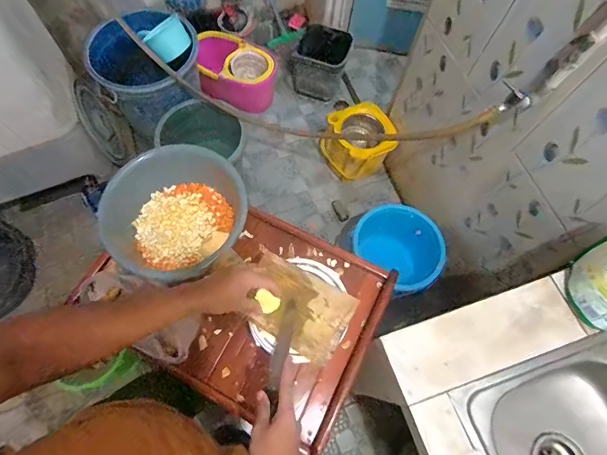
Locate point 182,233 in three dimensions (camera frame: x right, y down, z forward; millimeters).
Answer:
(-281, 15, 803)

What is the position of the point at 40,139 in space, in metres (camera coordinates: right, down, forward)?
(-0.985, -0.327, 1.271)

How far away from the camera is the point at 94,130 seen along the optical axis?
137.7 cm

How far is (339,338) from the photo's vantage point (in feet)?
1.975

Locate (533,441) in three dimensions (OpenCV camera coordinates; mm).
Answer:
(500, 469, 808)

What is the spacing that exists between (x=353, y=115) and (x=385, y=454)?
126.7 centimetres

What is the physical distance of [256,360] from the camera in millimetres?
770

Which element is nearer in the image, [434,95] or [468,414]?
[468,414]

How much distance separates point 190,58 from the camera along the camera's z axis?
1367mm

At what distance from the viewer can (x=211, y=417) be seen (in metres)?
0.724

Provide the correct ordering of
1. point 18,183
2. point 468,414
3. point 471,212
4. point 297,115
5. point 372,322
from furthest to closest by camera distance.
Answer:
1. point 297,115
2. point 18,183
3. point 471,212
4. point 372,322
5. point 468,414

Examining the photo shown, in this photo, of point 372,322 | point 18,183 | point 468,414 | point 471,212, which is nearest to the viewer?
point 468,414

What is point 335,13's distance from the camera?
6.121ft

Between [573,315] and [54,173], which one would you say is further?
[54,173]

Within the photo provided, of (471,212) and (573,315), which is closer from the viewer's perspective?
(573,315)

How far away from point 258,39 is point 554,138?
1566 millimetres

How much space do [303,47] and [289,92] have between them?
0.682ft

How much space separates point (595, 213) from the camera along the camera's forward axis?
75.8 centimetres

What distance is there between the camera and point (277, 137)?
1741mm

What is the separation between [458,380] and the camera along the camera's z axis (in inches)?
27.95

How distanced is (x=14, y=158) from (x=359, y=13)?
167.1 cm

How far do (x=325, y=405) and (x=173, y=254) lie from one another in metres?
0.465

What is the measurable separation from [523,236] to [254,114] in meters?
1.289
